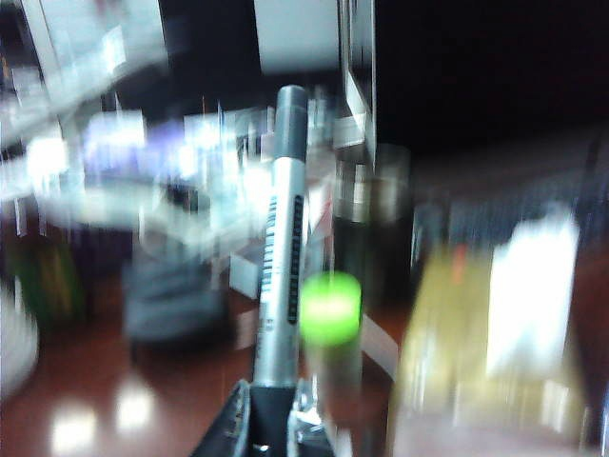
how far away is the spot at pixel (x=153, y=143) from the spot at pixel (x=439, y=327)
I need it in centimeters. Reply in plain English.
approx 77.1 cm
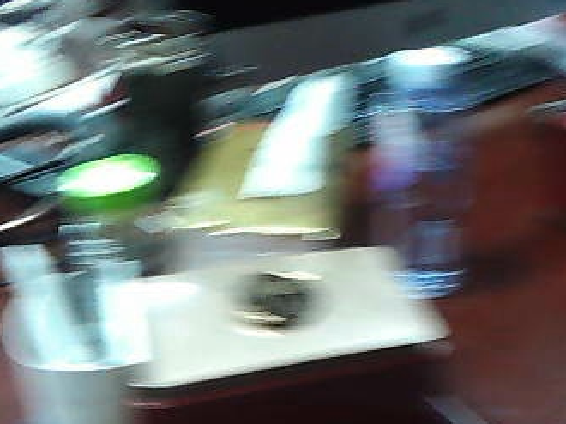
how far away is the spot at pixel (x=81, y=0) from the spot at pixel (x=120, y=416)
I need it in centimeters. Reply in plain English.
approx 93.4 cm
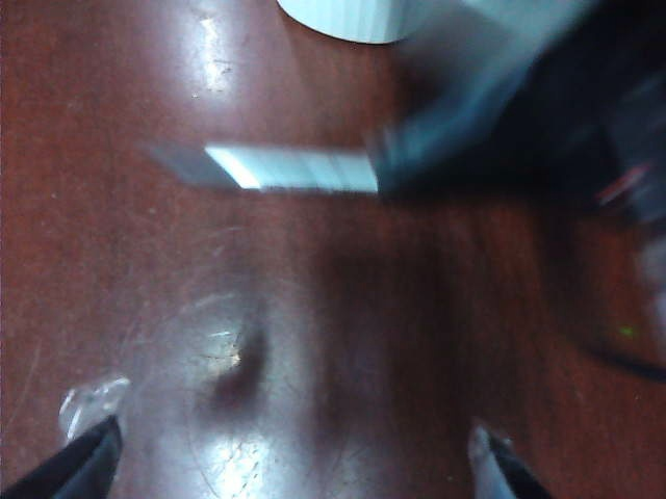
how far away is the spot at pixel (x=561, y=444) from the spot at pixel (x=569, y=336)
I need it in centimeters. Reply in plain English.
approx 5.0 cm
